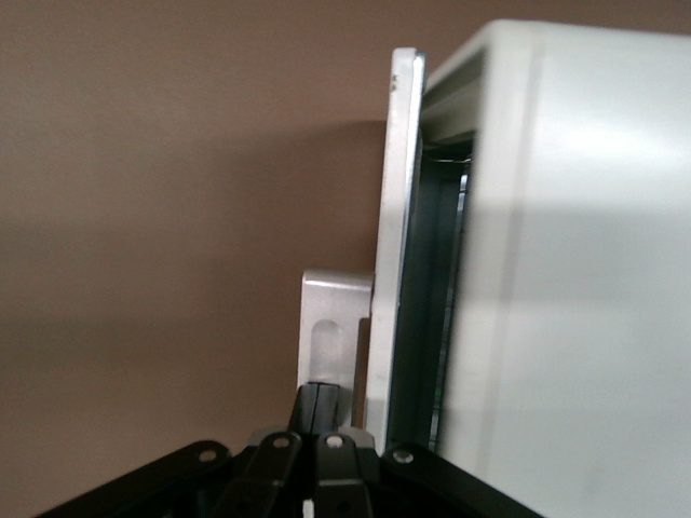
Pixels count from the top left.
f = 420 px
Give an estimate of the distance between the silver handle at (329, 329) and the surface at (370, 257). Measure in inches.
Roughly 7.2 in

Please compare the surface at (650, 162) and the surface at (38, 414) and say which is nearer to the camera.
The surface at (650, 162)

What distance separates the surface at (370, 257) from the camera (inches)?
Roughly 13.1 in

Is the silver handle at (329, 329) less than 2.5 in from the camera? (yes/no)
No

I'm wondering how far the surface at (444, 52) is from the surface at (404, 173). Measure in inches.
Roughly 9.1 in

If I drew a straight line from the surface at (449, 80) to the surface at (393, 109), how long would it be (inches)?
Roughly 2.0 in

